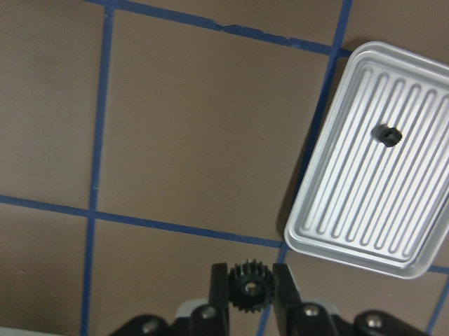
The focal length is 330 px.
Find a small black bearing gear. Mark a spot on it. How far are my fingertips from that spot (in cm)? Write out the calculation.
Where the fingertips would meet: at (249, 285), depth ≈ 16.0 cm
Small black bearing gear: at (251, 285), depth ≈ 13.9 cm
Ahead = object depth - fingertip depth = 13.9 - 16.0 = -2.1 cm
Right of the fingertips ≈ -0.1 cm
Down from the fingertips ≈ -0.8 cm
Total distance = sqrt(ahead^2 + right^2 + down^2) = sqrt((-2.1)^2 + (-0.1)^2 + (-0.8)^2) = 2.2 cm
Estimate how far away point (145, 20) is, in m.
0.336
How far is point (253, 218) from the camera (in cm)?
40.2
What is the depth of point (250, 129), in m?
0.371
